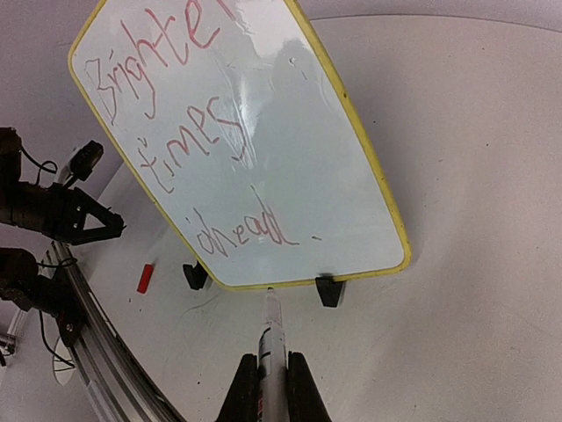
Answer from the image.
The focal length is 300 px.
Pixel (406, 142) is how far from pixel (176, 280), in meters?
The direct distance between pixel (176, 280) and pixel (406, 142) works out to 0.327 m.
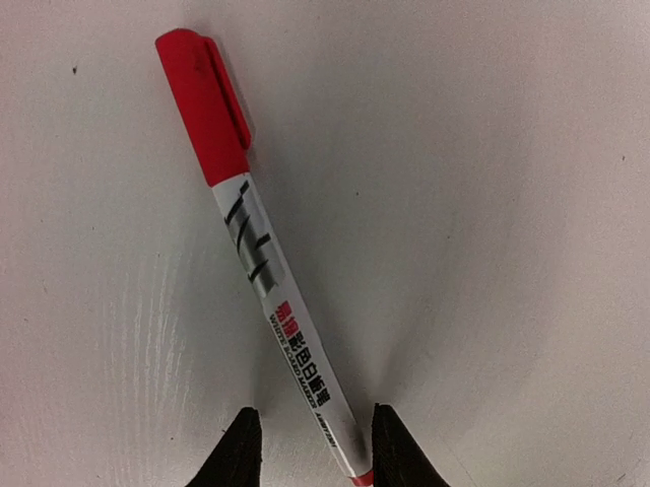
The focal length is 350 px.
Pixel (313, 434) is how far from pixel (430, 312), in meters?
The direct distance between pixel (430, 312) and pixel (313, 434) works out to 0.054 m.
